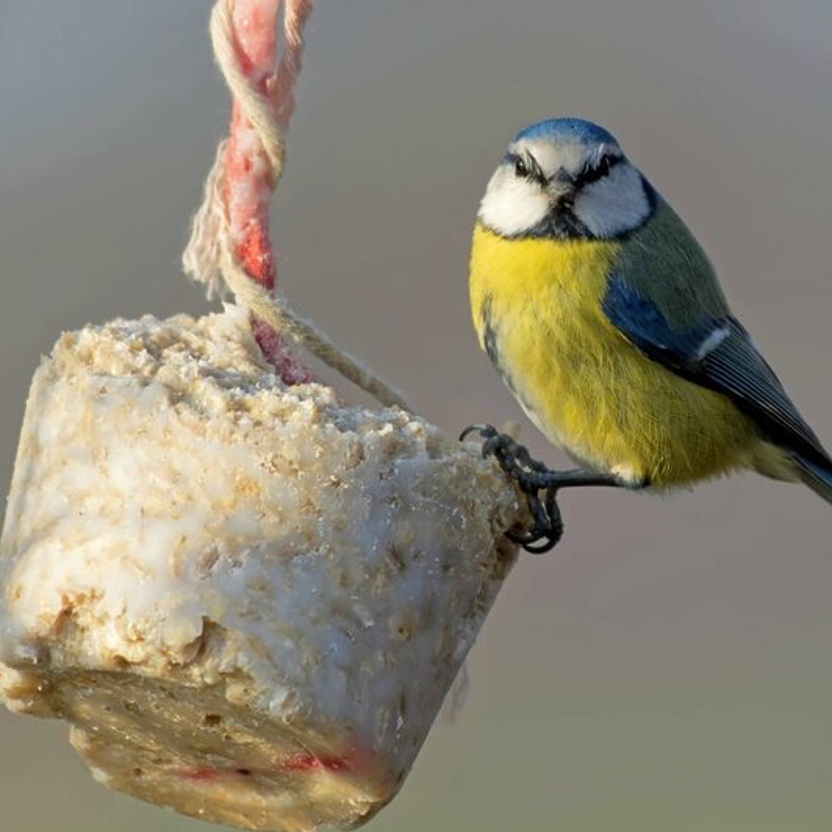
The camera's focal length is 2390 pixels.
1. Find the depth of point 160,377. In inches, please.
13.8 inches
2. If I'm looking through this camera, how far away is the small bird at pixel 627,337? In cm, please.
42.0 centimeters
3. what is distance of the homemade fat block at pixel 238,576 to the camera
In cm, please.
33.6 centimeters
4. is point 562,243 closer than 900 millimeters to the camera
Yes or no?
Yes
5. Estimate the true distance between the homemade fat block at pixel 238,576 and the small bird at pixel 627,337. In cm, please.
11.0 centimeters
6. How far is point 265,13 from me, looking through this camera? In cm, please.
35.8 centimeters
